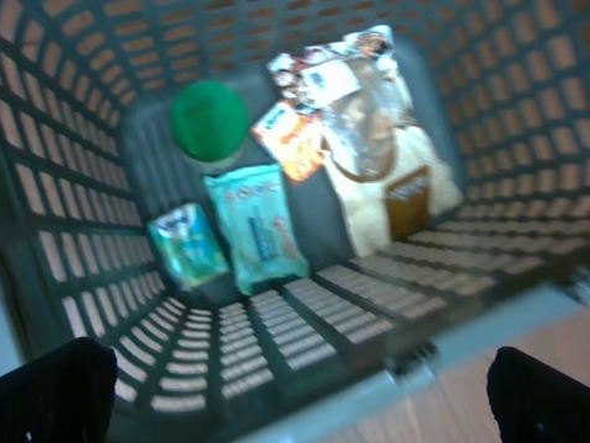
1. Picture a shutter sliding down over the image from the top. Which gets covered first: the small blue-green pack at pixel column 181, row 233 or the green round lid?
the green round lid
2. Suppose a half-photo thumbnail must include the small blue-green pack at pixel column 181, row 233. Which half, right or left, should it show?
left
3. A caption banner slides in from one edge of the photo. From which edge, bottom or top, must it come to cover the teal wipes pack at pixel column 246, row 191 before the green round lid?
bottom
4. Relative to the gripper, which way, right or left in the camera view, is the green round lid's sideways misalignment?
left
